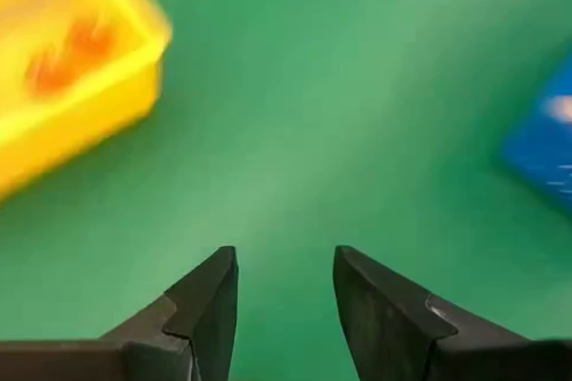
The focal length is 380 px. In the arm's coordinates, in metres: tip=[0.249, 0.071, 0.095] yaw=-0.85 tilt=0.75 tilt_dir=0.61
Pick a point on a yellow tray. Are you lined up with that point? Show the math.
Yellow tray: at (62, 101)
Spot straight below the gripper: (255, 301)
Gap right in the image ≈ -0.084 m
Gap up in the image ≈ 0.071 m
Image right, in the arm's axes = (cos(yaw), sin(yaw)) = (cos(-0.85), sin(-0.85)) = (0.660, -0.751)
Image up, in the arm's axes = (-sin(yaw), cos(yaw)) = (0.751, 0.660)
Move = gap right · image right + gap up · image up = -0.084 · (0.660, -0.751) + 0.071 · (0.751, 0.660) = (-0.002, 0.110) m
Target = tip + move = (0.249, 0.071) + (-0.002, 0.110) = (0.247, 0.181) m
Distance to move = √((-0.002)² + 0.110²) = 0.110 m
Lined up (within 0.02 m)? 0.110 ≥ 0.02, so no
